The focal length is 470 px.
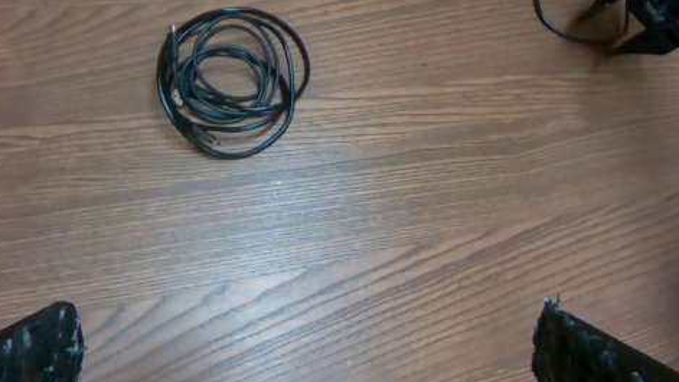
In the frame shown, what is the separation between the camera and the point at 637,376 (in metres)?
0.071

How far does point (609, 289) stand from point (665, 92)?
0.281m

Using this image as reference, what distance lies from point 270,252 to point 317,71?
0.191 metres

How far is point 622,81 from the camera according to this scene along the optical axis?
575 mm

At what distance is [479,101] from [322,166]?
0.196m

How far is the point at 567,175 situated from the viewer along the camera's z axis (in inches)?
19.95

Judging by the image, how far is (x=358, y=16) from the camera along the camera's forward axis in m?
0.504

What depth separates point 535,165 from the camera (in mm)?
500

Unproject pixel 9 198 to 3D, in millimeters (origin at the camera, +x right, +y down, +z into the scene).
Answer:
(-263, 6, 357)

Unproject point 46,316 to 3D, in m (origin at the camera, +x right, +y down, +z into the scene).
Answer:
(-0.053, 0.023, 0.083)

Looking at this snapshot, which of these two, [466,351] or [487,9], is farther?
[487,9]

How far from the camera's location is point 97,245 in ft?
1.194

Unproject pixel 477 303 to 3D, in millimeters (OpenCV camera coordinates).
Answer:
(124, 100, 434)

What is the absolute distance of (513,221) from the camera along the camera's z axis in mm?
471

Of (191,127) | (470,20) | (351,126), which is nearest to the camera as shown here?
(191,127)

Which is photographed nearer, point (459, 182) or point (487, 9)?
point (459, 182)

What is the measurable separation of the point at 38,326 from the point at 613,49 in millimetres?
674

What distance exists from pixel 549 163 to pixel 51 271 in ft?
1.571

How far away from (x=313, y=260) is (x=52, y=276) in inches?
8.07

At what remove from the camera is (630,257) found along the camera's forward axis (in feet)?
1.620

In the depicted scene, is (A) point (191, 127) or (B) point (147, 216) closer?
(B) point (147, 216)

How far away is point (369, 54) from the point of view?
492 millimetres

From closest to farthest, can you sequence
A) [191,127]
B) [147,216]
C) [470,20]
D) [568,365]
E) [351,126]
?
[568,365], [147,216], [191,127], [351,126], [470,20]
